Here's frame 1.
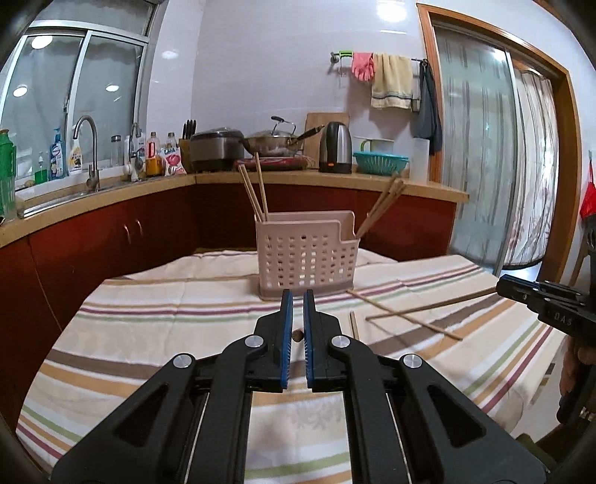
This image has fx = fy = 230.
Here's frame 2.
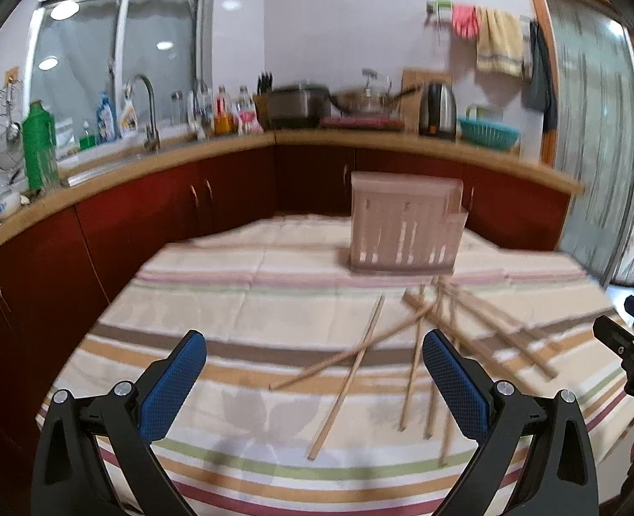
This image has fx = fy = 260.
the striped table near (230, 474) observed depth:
156 mm.
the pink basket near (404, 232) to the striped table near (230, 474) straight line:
367 mm.
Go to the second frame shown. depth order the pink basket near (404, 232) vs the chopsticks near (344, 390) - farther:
The pink basket.
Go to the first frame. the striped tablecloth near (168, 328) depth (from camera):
307 mm.
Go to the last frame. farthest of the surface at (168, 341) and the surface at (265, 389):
The surface at (168, 341).
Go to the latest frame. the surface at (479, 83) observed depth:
859 mm.
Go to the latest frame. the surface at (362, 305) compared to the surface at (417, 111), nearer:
The surface at (362, 305).
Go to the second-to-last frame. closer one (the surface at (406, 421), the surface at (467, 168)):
The surface at (406, 421).
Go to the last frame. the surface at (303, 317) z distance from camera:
334 mm.
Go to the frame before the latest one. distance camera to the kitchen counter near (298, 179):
817 mm.
